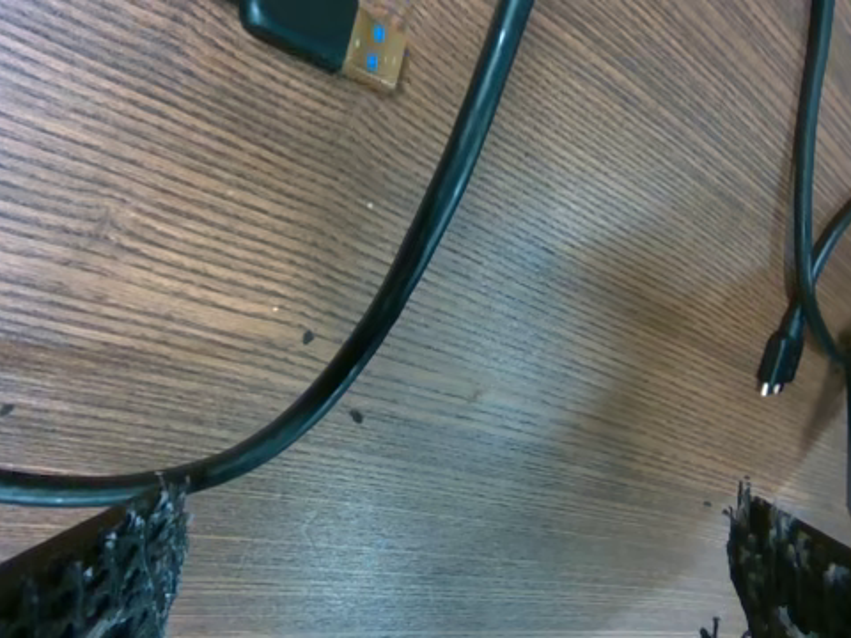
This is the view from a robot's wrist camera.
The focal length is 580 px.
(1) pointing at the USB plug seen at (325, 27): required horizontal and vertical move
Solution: left: 1.1 in and up: 2.9 in
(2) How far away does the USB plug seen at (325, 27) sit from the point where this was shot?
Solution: about 4.4 in
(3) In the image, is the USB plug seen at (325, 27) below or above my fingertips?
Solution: above
